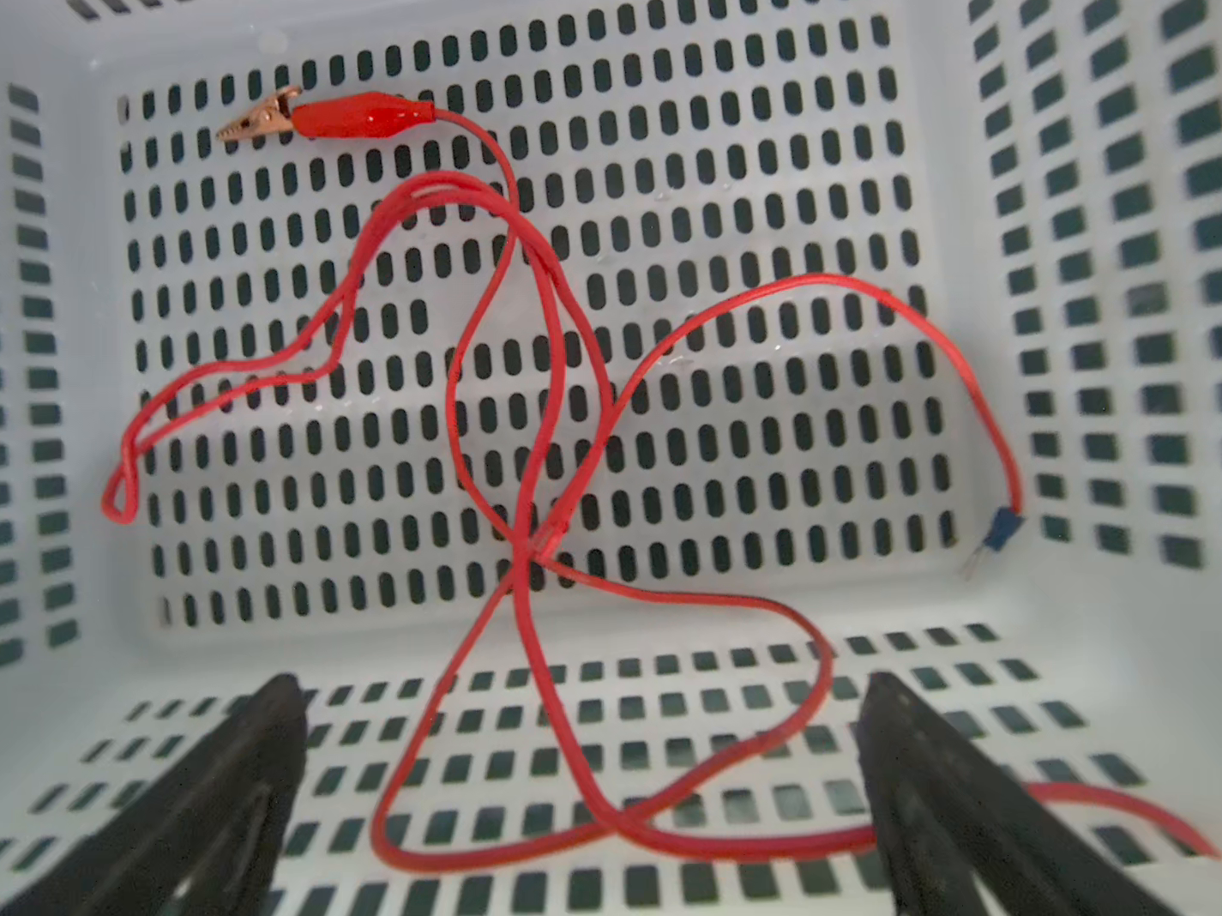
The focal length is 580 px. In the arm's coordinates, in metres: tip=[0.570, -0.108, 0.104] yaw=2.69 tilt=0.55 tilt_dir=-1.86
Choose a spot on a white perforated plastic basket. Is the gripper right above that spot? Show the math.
White perforated plastic basket: pixel (1055, 109)
Spot straight below the gripper: (598, 587)
Gap right in the image ≈ 0.116 m
Gap up in the image ≈ 0.118 m
Image right, in the arm's axes = (cos(yaw), sin(yaw)) = (cos(2.69), sin(2.69)) = (-0.900, 0.436)
Image up, in the arm's axes = (-sin(yaw), cos(yaw)) = (-0.436, -0.900)
Move = gap right × image right + gap up × image up = 0.116 × (-0.900, 0.436) + 0.118 × (-0.436, -0.900) = (-0.156, -0.056) m
Goal = tip + move = (0.570, -0.108) + (-0.156, -0.056) = (0.414, -0.164) m
Length of the move = √((-0.156)² + (-0.056)²) = 0.166 m
Lined up (within 0.02 m)? 0.166 ≥ 0.02, so no
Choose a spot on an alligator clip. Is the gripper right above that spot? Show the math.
Alligator clip: pixel (266, 119)
Spot straight below the gripper: (598, 587)
Gap right in the image ≈ -0.104 m
Gap up in the image ≈ 0.136 m
Image right, in the arm's axes = (cos(yaw), sin(yaw)) = (cos(2.69), sin(2.69)) = (-0.900, 0.436)
Image up, in the arm's axes = (-sin(yaw), cos(yaw)) = (-0.436, -0.900)
Move = gap right × image right + gap up × image up = -0.104 × (-0.900, 0.436) + 0.136 × (-0.436, -0.900) = (0.034, -0.168) m
Goal = tip + move = (0.570, -0.108) + (0.034, -0.168) = (0.604, -0.276) m
Length of the move = √(0.034² + (-0.168)²) = 0.171 m
Lined up (within 0.02 m)? 0.171 ≥ 0.02, so no
